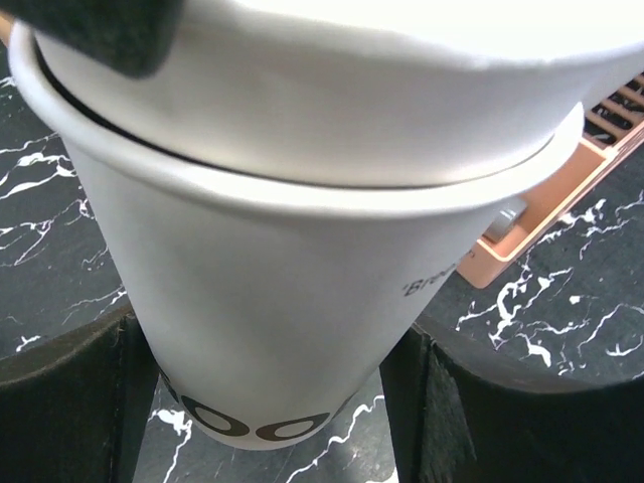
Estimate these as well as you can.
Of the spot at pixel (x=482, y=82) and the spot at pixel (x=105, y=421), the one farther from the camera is the spot at pixel (x=105, y=421).
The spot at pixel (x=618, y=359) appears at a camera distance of 0.281 m.
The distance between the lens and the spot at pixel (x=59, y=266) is 0.299 m.
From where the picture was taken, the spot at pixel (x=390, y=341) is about 0.095 m away.
